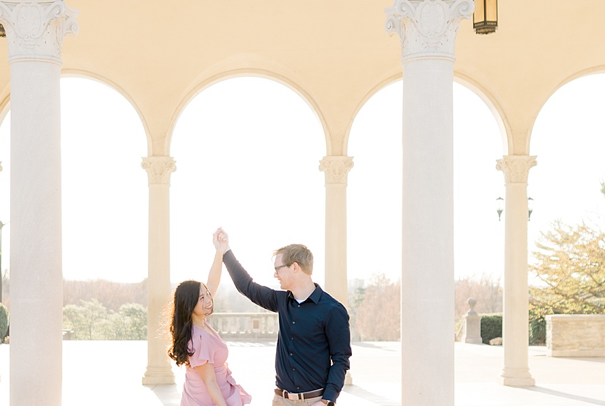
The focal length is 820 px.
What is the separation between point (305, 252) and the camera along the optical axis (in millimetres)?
5086

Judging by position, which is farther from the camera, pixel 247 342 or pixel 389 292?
pixel 389 292

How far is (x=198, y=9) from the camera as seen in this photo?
40.6ft

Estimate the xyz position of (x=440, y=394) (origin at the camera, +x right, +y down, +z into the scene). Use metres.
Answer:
(1.05, 1.45, 6.30)

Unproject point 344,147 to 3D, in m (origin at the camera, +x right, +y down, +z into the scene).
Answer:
(0.70, -0.95, 14.09)

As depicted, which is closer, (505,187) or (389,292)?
(505,187)

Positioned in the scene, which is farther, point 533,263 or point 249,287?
point 533,263

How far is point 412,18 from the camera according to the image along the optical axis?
6416 millimetres

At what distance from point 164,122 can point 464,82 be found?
509cm

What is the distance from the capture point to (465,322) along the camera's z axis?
2469cm

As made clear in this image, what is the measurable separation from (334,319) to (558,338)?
16238 mm

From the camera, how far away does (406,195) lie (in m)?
6.45

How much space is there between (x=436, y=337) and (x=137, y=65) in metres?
8.51

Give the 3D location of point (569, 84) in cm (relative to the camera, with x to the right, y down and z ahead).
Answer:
(458, -204, 1454)

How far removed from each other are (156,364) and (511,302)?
230 inches

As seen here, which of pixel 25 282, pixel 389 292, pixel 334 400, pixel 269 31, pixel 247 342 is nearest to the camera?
pixel 334 400

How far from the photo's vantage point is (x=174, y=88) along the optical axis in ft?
44.6

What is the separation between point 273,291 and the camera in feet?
17.3

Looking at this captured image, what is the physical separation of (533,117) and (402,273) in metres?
8.61

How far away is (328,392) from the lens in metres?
4.86

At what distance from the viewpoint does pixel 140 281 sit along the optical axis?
43.1 metres

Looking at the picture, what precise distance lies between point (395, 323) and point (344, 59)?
101 feet

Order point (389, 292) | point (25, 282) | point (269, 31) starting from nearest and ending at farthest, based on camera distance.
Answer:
point (25, 282), point (269, 31), point (389, 292)
